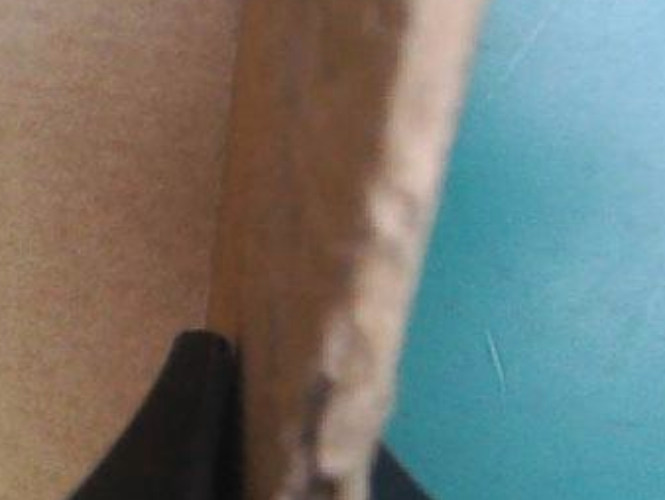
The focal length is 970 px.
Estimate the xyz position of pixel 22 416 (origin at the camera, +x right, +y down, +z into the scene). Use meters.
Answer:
(-0.058, 0.031, 0.183)

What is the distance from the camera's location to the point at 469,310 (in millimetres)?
181

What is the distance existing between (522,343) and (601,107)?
4.5 centimetres

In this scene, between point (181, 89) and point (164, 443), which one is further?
point (181, 89)

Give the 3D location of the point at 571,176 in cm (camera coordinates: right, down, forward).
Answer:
(4.1, -1.3, 17.3)

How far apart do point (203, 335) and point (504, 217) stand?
0.076 meters

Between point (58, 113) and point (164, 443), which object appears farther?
point (58, 113)

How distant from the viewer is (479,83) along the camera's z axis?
0.169 m

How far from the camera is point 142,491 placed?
8.4cm

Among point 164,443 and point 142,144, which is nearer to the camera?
point 164,443

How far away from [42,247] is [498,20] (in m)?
0.090

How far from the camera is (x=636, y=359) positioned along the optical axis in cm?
18.3

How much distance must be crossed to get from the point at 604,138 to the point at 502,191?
19mm

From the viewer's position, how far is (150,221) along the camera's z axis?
0.172m

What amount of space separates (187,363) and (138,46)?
0.074 meters

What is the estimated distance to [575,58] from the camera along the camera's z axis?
0.167 meters

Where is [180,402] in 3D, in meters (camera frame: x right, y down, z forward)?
(-0.015, 0.015, 0.099)

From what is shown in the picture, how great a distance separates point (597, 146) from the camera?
0.563 feet

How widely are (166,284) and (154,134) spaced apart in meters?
0.027

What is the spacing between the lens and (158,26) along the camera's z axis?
0.529ft

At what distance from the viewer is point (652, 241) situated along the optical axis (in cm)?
17.6
